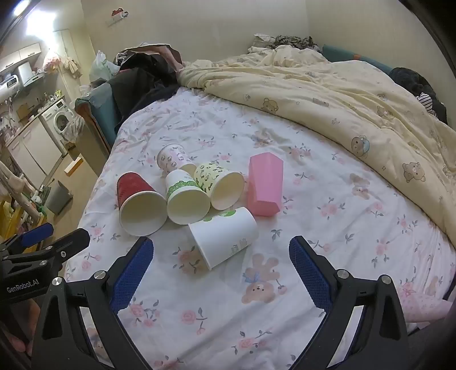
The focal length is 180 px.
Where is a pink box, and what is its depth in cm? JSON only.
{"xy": [265, 185], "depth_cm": 26.8}
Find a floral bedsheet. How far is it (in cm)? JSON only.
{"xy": [328, 182], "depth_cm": 29.6}
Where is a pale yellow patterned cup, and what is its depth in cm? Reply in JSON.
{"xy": [219, 182], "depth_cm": 26.6}
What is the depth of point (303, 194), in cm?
29.6
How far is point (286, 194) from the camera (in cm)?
30.5
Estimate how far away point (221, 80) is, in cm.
60.2
